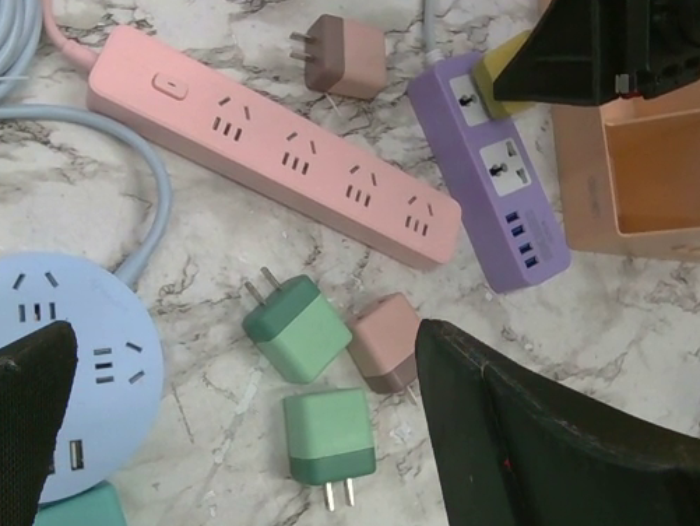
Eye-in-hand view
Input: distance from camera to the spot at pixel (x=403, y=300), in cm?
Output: 35.6 cm
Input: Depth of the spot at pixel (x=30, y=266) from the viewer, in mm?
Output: 254 mm
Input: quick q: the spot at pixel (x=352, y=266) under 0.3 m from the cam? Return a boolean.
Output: False
